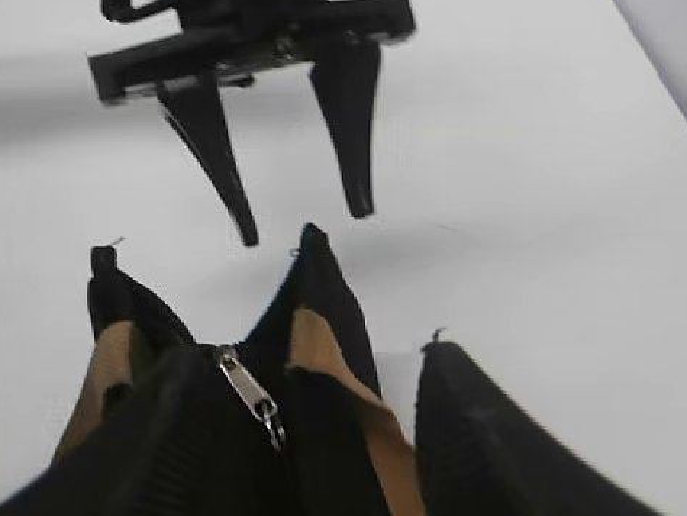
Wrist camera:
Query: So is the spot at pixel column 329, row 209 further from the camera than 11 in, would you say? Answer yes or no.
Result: yes
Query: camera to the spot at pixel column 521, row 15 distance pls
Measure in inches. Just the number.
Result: 27.8
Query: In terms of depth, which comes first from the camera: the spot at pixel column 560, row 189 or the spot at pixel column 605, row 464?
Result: spot at pixel column 605, row 464
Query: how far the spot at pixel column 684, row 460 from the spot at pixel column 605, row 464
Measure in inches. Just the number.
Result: 2.1
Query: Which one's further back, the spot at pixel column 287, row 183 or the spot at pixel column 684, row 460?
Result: spot at pixel column 287, row 183
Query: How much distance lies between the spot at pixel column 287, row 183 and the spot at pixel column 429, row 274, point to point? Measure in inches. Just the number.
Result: 5.5
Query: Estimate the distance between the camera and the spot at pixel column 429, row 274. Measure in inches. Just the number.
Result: 21.1
